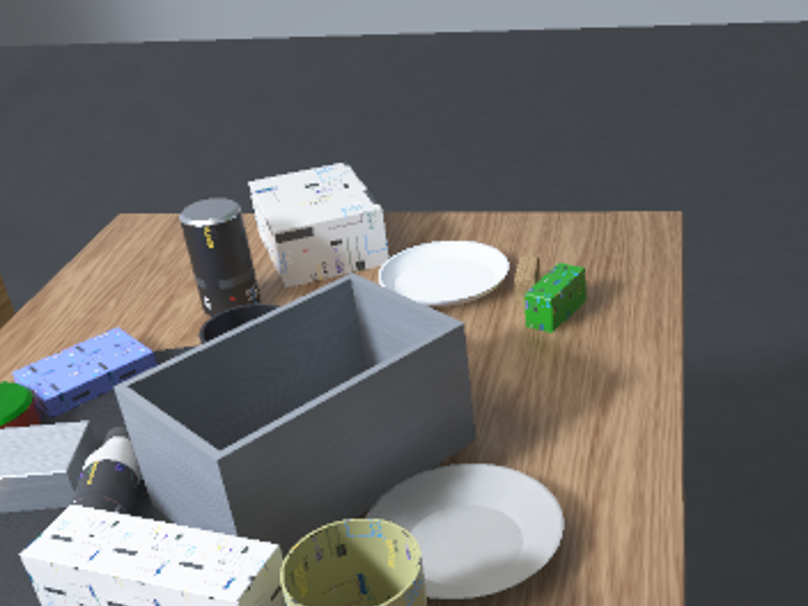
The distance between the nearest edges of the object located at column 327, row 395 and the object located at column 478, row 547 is 1.2 cm.
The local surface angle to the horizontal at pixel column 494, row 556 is 0°.
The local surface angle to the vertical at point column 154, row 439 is 0°.
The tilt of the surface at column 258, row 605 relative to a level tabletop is 90°.
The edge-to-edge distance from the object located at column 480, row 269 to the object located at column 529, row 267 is 1.3 cm.
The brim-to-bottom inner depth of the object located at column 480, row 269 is 1.5 cm.
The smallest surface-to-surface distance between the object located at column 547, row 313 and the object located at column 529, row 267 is 1.6 cm.
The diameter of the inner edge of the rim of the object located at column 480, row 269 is 14.6 cm.
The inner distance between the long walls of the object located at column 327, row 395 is 13.7 cm.
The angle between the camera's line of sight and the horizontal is 28°.
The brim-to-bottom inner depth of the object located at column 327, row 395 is 11.6 cm.
